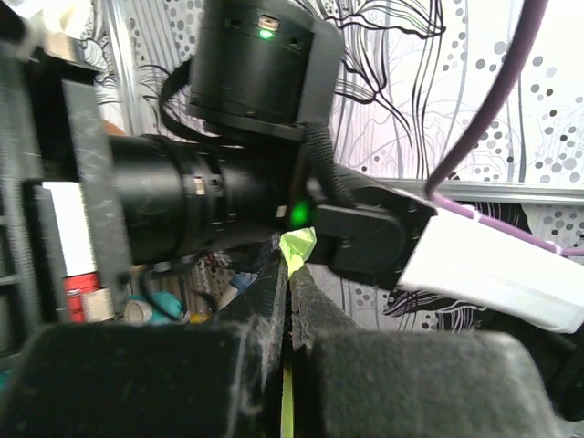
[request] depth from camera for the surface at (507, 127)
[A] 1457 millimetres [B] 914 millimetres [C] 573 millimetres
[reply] C
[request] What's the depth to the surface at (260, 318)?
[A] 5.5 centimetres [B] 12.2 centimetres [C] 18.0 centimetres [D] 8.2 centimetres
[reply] D
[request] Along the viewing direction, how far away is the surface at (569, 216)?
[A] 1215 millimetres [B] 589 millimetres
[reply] B
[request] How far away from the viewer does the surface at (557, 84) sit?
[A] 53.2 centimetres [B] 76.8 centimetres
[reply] A
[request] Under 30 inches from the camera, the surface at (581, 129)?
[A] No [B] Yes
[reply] B
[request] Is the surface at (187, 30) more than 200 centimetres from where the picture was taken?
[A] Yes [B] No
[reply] B
